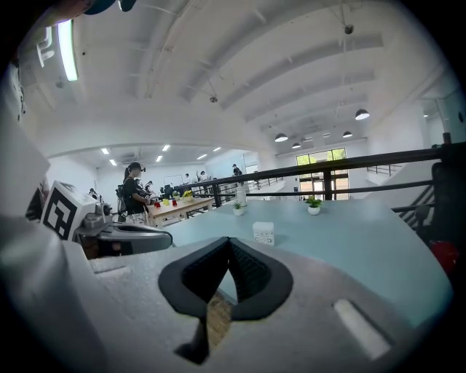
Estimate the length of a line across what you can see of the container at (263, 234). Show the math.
Physical size ≈ 7.1 cm
Edge pixels: (253, 233), (274, 233)
Size in pixels = 274 − 253 = 21 px
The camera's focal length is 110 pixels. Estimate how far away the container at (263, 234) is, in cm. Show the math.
Depth = focal length × physical size / size in pixels = 110 × 7.1 / 21 = 37.2 cm
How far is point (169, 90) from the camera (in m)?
2.324
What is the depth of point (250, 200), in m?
1.108
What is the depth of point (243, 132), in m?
4.829
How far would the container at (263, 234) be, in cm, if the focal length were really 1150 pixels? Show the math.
Depth = focal length × physical size / size in pixels = 1150 × 7.1 / 21 = 388.8 cm
